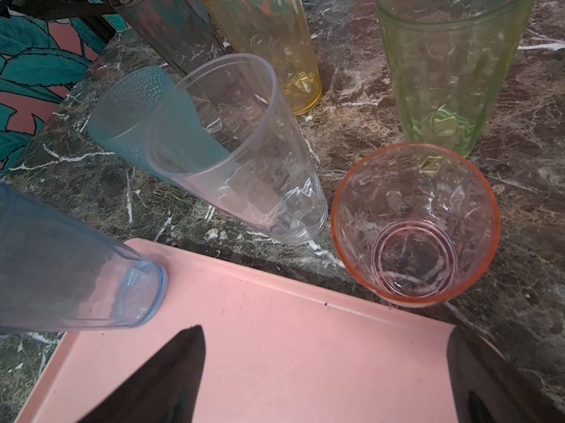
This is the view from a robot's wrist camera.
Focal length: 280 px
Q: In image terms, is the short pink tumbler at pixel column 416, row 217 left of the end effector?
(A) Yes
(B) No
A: B
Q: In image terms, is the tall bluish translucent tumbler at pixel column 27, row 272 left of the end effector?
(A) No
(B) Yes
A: B
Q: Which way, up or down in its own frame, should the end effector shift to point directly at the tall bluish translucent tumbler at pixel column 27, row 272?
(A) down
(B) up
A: A
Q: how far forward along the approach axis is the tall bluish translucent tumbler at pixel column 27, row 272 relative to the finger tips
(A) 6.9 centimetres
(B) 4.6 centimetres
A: A
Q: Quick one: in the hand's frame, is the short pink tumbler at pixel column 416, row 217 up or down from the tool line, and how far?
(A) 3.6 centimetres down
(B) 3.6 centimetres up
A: A
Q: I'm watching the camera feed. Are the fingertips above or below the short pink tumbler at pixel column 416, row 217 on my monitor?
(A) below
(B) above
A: A
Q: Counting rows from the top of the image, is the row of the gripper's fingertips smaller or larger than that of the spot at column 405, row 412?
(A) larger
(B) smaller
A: B
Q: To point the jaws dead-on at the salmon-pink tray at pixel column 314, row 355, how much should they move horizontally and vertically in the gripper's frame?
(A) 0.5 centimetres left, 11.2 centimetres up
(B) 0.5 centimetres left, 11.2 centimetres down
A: B
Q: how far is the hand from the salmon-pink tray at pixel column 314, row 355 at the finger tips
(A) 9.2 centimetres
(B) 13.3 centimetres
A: B
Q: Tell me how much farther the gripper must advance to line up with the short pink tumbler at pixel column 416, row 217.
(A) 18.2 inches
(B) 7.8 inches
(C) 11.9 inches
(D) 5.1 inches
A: D
